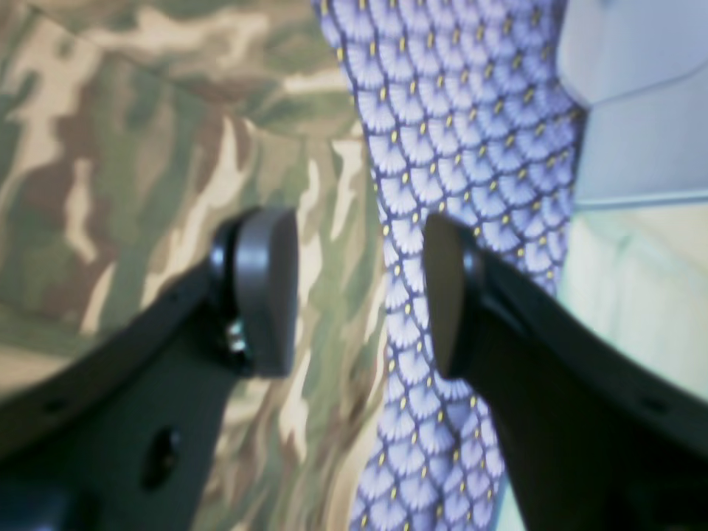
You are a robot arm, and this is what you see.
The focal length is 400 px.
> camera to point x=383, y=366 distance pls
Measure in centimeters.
Its depth is about 26.9 centimeters.
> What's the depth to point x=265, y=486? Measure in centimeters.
I'd say 22.9 centimeters.
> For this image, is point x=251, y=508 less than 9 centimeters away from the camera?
nope
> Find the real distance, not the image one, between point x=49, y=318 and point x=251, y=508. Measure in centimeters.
Roughly 14.4 centimeters.
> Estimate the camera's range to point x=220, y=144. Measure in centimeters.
I'd say 20.8 centimeters.
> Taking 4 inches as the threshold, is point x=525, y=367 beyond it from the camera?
nope
